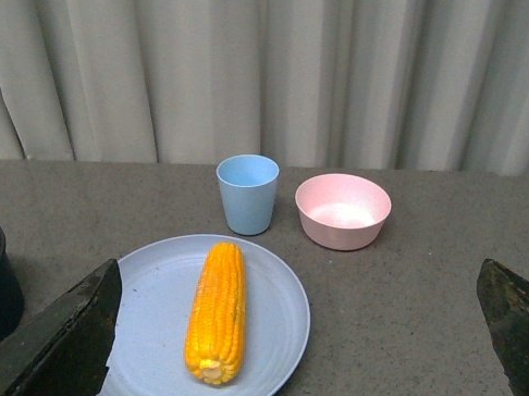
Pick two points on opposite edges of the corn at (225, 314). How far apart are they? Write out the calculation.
True span ≈ 4.8 cm
Edge pixels: (192, 309), (245, 317)
Apparent span = √((245 - 192)² + (317 - 309)²) = 54 px
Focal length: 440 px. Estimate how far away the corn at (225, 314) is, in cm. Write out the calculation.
Distance from the camera = focal length · true span / apparent span = 440 · 4.8 / 54 = 39.1 cm
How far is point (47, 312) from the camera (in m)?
0.078
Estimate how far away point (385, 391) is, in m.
0.372
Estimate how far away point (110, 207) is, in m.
0.616
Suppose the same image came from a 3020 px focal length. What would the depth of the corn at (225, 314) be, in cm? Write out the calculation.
Distance from the camera = focal length · true span / apparent span = 3020 · 4.8 / 54 = 268.4 cm
